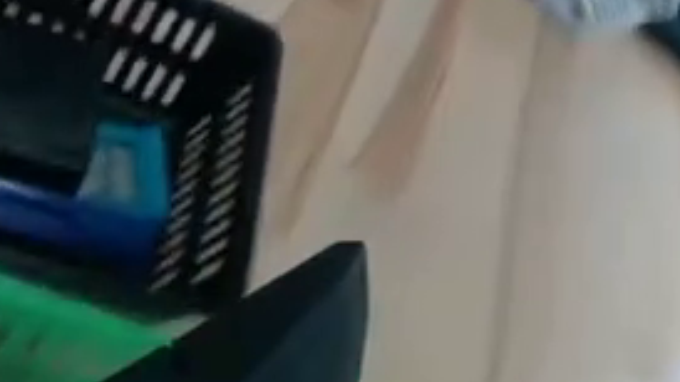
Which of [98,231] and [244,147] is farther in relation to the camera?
[244,147]

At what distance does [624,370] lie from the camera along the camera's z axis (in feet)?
1.25

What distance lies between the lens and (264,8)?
0.38 m

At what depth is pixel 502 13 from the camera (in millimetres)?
483

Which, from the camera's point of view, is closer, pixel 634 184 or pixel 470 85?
pixel 470 85

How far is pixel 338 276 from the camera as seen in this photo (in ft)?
0.31

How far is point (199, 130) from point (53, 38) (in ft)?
0.18

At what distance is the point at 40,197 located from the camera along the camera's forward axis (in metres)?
0.24

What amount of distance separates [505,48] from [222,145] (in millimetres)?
239

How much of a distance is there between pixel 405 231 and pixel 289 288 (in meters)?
0.26

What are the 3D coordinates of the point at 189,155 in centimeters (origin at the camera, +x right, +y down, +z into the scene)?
(-4.9, -1.3, 29.3)

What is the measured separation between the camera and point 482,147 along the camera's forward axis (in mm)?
408

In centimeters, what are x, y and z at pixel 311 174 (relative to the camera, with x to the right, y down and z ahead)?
(-1.0, -0.7, 34.0)

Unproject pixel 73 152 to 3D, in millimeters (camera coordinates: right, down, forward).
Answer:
(-73, -11, 250)

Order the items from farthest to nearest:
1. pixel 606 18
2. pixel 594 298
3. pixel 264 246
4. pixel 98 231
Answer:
1. pixel 594 298
2. pixel 264 246
3. pixel 98 231
4. pixel 606 18

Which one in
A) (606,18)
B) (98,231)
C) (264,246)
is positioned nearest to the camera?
(606,18)

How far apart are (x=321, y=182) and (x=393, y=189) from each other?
3.6cm

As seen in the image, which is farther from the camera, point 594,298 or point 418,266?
point 594,298

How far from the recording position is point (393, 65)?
403mm

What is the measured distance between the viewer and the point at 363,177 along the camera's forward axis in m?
0.35

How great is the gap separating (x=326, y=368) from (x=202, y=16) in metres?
0.21

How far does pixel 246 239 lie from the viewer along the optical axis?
0.24 meters

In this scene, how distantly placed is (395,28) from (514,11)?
0.11 meters
